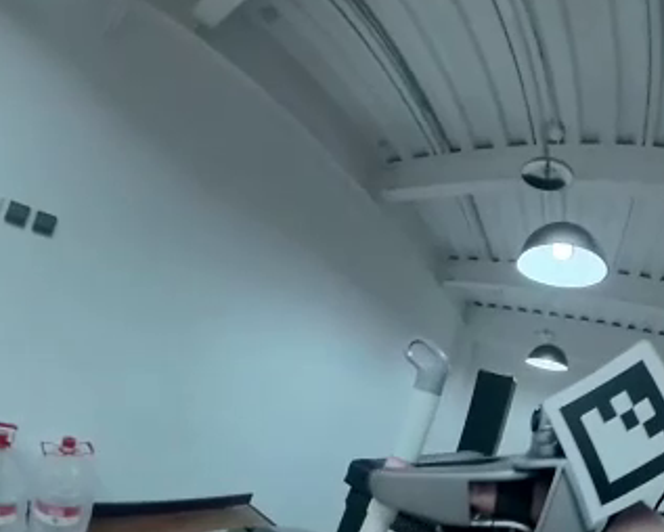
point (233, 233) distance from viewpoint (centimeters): 183
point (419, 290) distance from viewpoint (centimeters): 401
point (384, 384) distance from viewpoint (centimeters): 336
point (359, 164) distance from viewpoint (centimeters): 275
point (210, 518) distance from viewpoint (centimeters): 143
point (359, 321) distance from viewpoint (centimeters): 290
